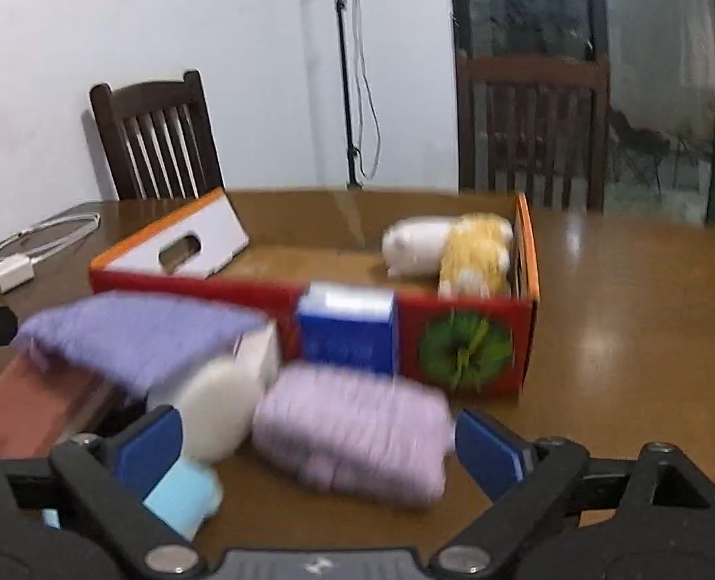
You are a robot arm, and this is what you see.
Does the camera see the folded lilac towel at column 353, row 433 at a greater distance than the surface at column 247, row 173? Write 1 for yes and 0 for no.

0

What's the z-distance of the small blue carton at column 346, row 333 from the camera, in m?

It's about 0.263 meters away.

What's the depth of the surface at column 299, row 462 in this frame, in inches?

It's 9.4 inches away.

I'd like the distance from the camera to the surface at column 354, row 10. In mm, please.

Its depth is about 1713 millimeters.

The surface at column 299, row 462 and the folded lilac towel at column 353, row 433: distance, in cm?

Around 3.3 centimeters.

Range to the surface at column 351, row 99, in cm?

Somewhere near 187.3 centimeters.

